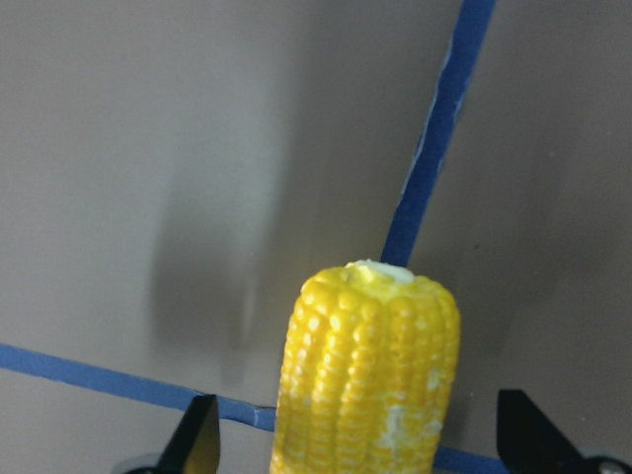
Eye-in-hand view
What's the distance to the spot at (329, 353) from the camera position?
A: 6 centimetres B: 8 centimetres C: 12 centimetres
C: 12 centimetres

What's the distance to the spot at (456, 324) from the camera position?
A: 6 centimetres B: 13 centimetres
B: 13 centimetres

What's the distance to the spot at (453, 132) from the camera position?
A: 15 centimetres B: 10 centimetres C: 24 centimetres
A: 15 centimetres

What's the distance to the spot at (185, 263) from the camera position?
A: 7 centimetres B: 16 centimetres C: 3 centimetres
B: 16 centimetres

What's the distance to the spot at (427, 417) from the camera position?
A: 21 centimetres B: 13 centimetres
B: 13 centimetres

